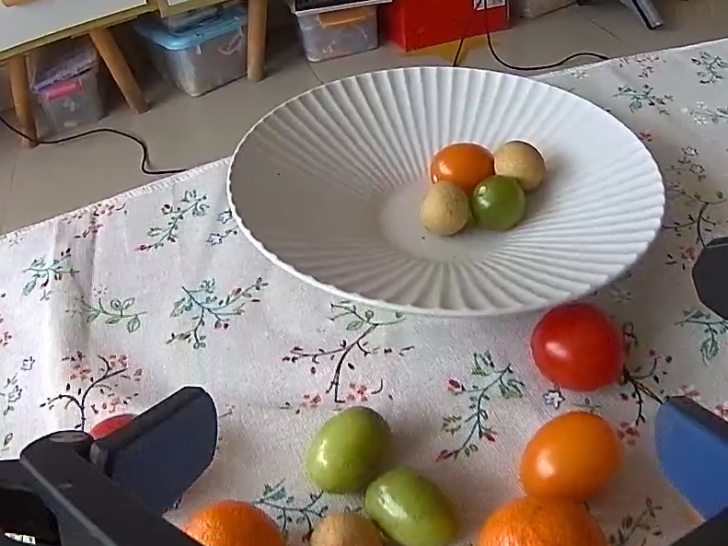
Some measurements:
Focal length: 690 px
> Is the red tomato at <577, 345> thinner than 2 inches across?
yes
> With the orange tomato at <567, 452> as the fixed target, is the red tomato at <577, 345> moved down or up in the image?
down
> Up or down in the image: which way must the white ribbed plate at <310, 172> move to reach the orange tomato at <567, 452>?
down
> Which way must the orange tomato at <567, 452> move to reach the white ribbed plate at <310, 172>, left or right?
left
